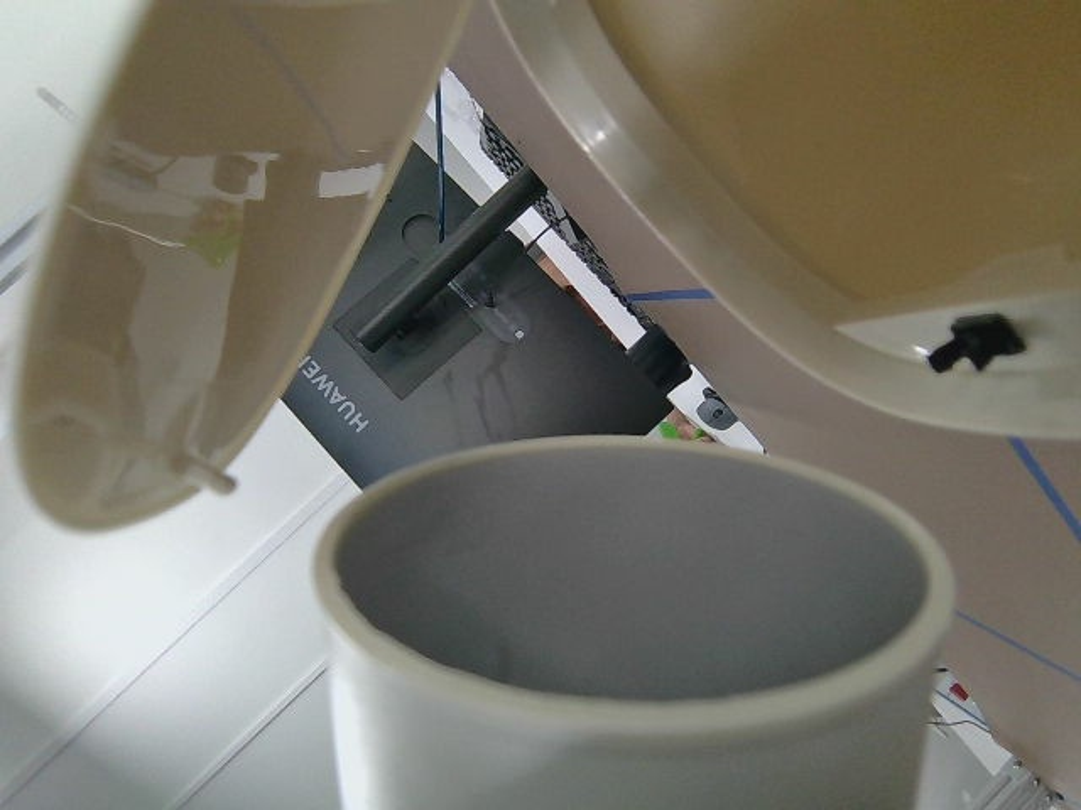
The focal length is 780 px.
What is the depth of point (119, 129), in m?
0.095
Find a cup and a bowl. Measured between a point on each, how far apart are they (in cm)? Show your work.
Cup: at (625, 675), depth ~ 14.8 cm
Bowl: at (796, 152), depth ~ 16.7 cm
Difference across the image ~ 11.2 cm
Depth difference = 16.7 - 14.8 = 1.9 cm
Distance = sqrt(difference across the image**2 + depth difference**2) = sqrt(11.2**2 + 1.9**2) = 11.4 cm
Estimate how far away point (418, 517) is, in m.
0.139
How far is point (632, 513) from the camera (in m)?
0.149
